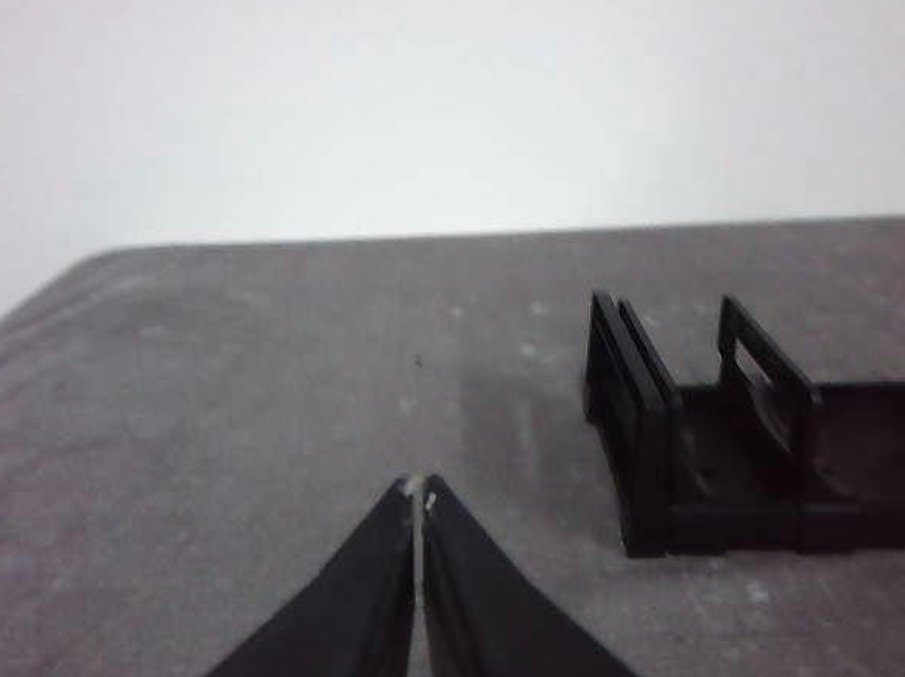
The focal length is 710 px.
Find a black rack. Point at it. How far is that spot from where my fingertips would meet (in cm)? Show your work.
Where the fingertips would meet: at (423, 500), depth ~ 12.3 cm
Black rack: at (760, 458), depth ~ 34.7 cm
Forward = object depth - fingertip depth = 34.7 - 12.3 = 22.4 cm
Right of the fingertips ~ 16.6 cm
Down from the fingertips ~ 3.3 cm
Total distance = sqrt(forward**2 + right**2 + down**2) = sqrt(22.4**2 + 16.6**2 + 3.3**2) = 28.1 cm
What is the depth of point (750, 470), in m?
0.35
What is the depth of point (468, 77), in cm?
67.3
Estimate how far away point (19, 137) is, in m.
0.70
